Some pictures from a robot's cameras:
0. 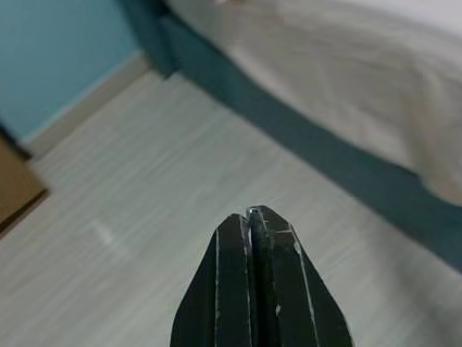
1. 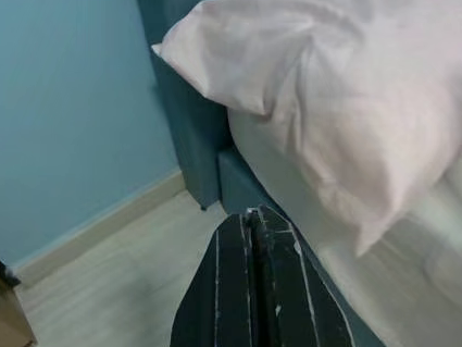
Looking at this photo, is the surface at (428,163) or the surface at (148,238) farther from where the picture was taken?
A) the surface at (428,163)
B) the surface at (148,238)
B)

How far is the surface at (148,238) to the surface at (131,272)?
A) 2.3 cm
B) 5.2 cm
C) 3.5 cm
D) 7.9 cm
D)

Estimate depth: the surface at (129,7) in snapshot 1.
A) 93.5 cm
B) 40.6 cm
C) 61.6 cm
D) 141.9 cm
C)

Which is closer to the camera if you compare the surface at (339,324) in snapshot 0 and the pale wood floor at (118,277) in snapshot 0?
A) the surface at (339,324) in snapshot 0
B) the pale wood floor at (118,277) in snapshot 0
A)

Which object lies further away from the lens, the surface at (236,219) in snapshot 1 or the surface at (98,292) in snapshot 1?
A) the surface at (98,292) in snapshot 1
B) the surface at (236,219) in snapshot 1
A)

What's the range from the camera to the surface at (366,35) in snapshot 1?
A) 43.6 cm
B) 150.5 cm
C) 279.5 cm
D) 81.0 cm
A)

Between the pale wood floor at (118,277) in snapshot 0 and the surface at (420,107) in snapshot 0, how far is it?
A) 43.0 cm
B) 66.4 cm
B)

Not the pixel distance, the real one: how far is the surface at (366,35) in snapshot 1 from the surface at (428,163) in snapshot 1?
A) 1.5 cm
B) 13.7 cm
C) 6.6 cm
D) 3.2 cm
B)

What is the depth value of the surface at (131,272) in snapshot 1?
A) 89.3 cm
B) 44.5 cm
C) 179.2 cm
A)

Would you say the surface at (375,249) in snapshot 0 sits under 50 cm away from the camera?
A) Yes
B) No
B)

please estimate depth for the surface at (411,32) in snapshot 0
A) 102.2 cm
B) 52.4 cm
B)

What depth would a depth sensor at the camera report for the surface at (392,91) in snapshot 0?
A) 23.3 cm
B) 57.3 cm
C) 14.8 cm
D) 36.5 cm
B)

